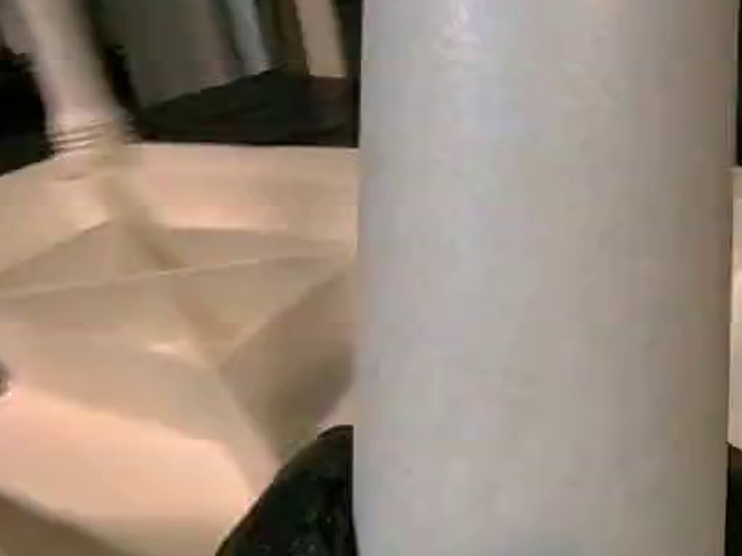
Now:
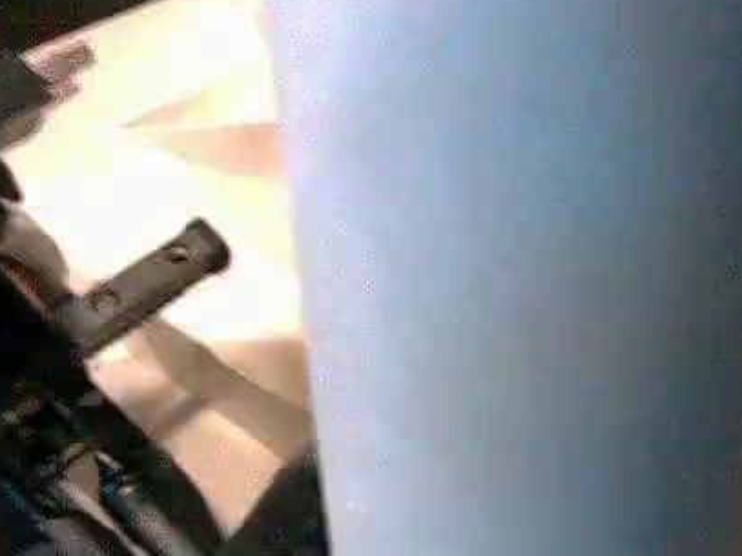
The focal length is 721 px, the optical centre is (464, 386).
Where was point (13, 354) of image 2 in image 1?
out of view
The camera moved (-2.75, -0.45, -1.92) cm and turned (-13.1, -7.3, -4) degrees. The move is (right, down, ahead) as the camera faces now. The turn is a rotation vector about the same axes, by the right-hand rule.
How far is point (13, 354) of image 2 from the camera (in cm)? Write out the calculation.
In image 1: out of view, so can't triangulate
Depth by eye: about 17.7 cm
